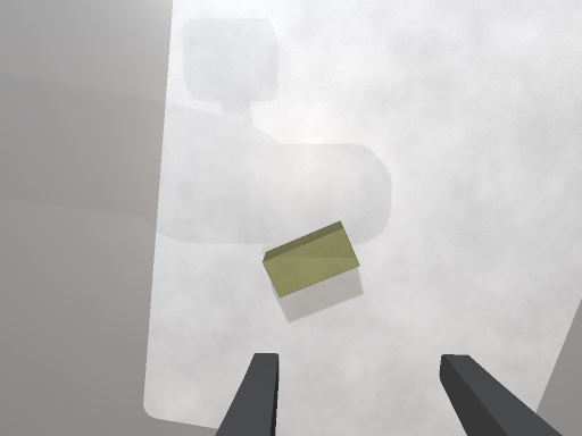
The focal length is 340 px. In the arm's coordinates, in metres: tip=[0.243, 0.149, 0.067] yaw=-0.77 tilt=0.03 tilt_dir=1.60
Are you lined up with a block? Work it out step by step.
Block: at (310, 259)
Spot straight below the gripper: (329, 243)
Error right in the picture ≈ -0.011 m
Error up in the picture ≈ -0.010 m
Picture right, in the arm's axes = (cos(yaw), sin(yaw)) = (cos(-0.77), sin(-0.77)) = (0.718, -0.696)
Picture up, in the arm's axes = (-sin(yaw), cos(yaw)) = (0.696, 0.718)
Move = error right × picture right + error up × picture up = -0.011 × (0.718, -0.696) + (-0.010) × (0.696, 0.718) = (-0.015, 0.000) m
Target = tip + move = (0.243, 0.149) + (-0.015, 0.000) = (0.228, 0.149) m
Distance to move = √((-0.015)² + 0.000²) = 0.015 m
Lined up (within 0.02 m)? 0.015 < 0.02, so yes
